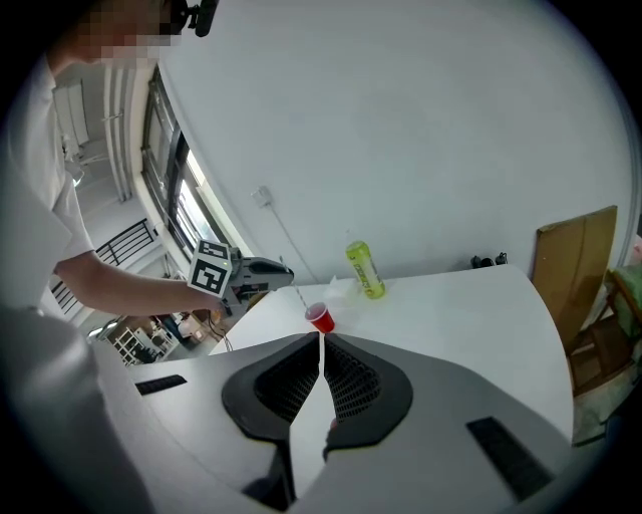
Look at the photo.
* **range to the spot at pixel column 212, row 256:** 21 centimetres
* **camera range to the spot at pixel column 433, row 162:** 35 centimetres
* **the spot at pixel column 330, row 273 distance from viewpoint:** 78 centimetres
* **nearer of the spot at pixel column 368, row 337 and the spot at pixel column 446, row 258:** The spot at pixel column 368, row 337
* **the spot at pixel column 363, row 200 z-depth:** 52 centimetres
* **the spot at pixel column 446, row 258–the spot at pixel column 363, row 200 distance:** 39 centimetres
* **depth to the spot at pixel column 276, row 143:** 52 centimetres
